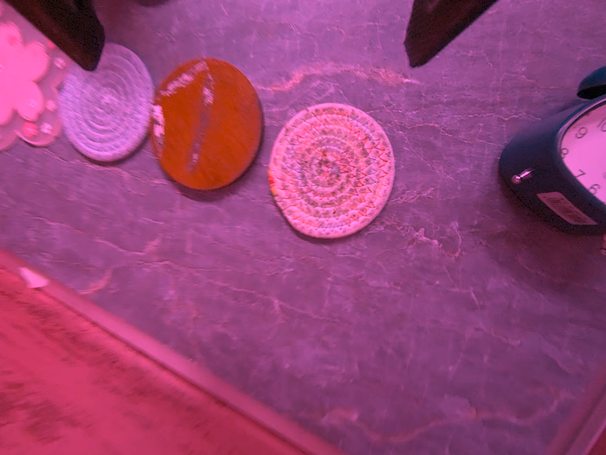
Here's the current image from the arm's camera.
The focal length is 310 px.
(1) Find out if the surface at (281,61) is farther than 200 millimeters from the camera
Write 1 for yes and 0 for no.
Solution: 1
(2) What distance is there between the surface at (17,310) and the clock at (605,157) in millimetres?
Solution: About 496 millimeters.
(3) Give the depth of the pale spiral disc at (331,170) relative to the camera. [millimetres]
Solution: About 275 millimeters.
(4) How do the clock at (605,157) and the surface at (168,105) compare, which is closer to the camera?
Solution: The clock at (605,157).
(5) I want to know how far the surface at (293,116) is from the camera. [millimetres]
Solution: About 279 millimeters.
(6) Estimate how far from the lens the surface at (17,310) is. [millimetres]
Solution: About 282 millimeters.
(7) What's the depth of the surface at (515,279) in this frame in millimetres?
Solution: About 280 millimeters.
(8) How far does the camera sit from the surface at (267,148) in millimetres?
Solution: About 284 millimeters.
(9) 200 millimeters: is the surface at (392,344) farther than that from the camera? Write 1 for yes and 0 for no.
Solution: 1
